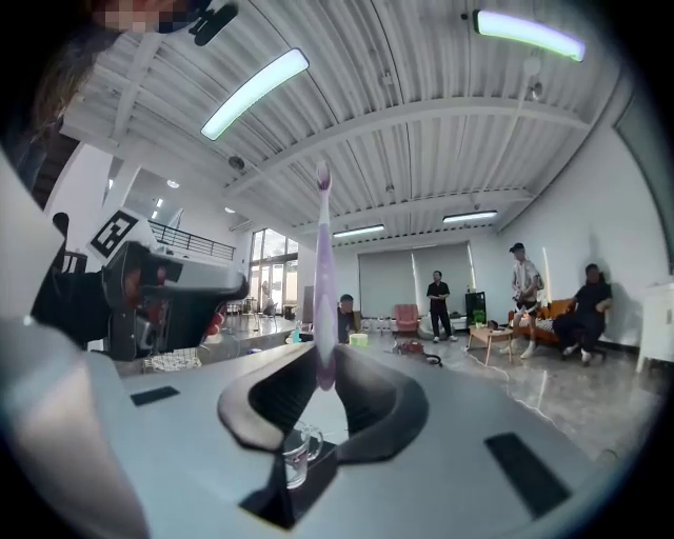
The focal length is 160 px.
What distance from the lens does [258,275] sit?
631.9 cm

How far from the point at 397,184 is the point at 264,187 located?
7.544 feet

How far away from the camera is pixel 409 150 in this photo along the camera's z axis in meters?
1.73

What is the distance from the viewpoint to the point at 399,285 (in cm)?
455.6

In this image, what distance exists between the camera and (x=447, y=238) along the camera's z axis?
13.194 ft

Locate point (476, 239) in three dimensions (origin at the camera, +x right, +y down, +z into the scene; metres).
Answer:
(4.188, -0.836, 3.644)

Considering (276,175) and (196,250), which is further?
(196,250)

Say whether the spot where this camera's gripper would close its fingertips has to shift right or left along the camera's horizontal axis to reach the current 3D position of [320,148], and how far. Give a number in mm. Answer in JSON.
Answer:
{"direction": "left", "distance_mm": 121}

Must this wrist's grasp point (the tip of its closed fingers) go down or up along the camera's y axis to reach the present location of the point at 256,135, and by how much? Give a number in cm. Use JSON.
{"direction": "up", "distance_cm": 167.3}

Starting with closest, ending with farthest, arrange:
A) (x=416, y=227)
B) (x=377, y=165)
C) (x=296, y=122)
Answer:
(x=296, y=122), (x=377, y=165), (x=416, y=227)

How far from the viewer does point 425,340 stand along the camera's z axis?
3.21 meters

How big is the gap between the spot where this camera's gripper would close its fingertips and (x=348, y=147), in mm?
2353

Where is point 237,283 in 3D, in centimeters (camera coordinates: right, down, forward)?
(-9.9, 1.6, 15.1)

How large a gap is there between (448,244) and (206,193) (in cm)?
593.1

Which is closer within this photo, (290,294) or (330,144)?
(330,144)

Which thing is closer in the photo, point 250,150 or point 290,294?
point 250,150

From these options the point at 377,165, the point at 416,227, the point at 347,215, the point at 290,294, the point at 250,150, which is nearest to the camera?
the point at 250,150

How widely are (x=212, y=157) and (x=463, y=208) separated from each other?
193.02 inches

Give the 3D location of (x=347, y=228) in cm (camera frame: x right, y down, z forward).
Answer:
(39.2, -103.6, 410.2)

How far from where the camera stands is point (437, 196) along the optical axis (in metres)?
2.62

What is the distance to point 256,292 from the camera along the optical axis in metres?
6.25

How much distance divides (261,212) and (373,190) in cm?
224.0

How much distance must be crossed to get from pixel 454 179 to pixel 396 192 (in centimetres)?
106.1

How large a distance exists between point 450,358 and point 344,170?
11.298 feet

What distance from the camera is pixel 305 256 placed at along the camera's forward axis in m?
5.60

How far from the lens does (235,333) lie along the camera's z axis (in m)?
3.14

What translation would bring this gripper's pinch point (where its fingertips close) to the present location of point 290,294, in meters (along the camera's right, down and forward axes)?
(-1.533, 0.903, 5.590)
